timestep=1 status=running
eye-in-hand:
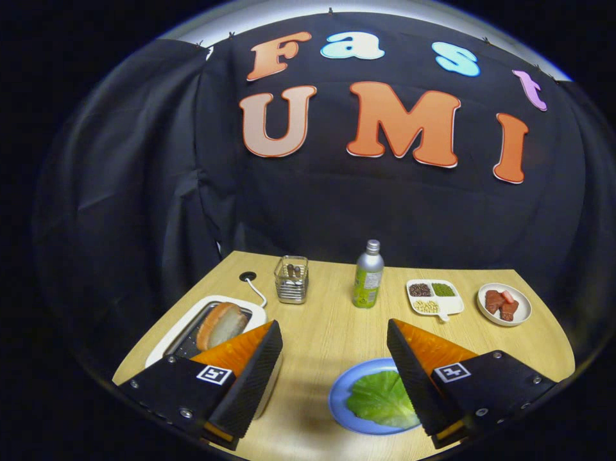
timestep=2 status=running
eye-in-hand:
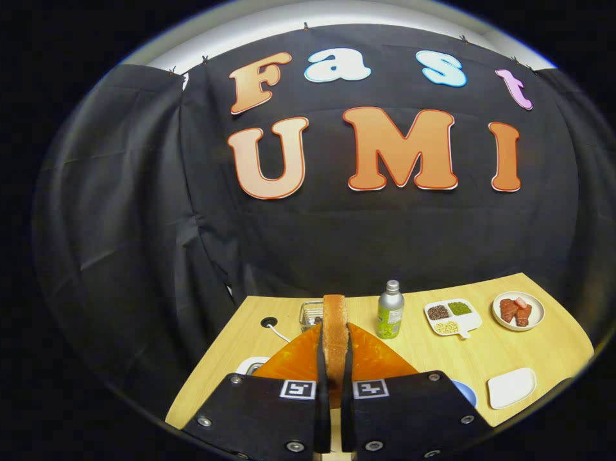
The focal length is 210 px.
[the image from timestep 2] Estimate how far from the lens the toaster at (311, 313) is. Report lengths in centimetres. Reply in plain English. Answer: Estimated at 51.8 cm.
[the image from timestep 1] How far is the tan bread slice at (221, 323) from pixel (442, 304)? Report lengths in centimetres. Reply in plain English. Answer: Approximately 51.8 cm.
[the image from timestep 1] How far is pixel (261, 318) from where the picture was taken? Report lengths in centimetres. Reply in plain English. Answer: I'd say 25.5 cm.
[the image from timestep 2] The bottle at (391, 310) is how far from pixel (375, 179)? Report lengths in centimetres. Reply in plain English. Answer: ~43.7 cm
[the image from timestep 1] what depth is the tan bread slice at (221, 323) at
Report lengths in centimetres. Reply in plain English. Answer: Maybe 18.4 cm.
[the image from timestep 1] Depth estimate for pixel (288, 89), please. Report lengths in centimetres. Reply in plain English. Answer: Pixel (288, 89) sits about 58.2 cm away.
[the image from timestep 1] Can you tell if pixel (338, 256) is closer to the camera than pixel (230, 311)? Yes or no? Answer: no
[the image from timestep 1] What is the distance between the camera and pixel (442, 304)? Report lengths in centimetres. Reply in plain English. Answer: The camera is 43.3 cm from pixel (442, 304).
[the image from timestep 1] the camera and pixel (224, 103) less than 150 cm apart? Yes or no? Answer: yes
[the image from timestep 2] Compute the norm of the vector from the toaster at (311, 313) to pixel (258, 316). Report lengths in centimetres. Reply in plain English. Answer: It comes to 20.5 cm.
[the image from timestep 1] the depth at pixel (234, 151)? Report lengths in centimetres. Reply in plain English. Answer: 78.0 cm from the camera.
